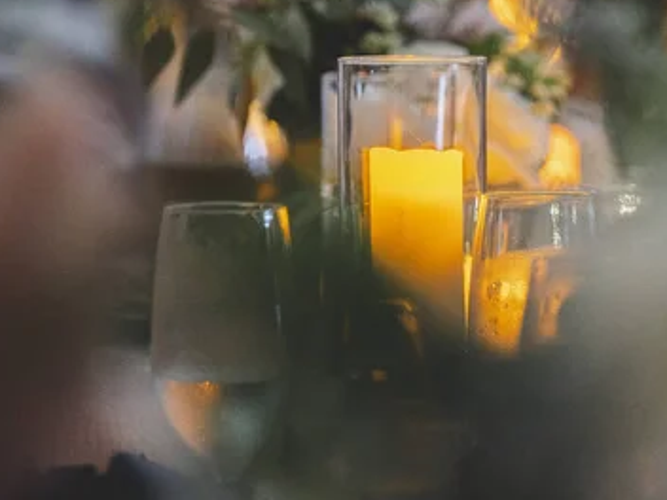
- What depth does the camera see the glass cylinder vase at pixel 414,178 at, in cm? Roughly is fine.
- About 123 cm.
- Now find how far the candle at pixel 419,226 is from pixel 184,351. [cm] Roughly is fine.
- About 22 cm.
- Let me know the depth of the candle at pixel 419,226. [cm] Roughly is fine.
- About 121 cm.
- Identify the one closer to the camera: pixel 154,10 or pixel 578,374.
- Pixel 578,374.
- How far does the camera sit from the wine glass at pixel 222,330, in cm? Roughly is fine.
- About 105 cm.
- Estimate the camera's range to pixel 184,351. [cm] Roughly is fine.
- About 105 cm.
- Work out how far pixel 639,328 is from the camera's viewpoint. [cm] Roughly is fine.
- About 109 cm.
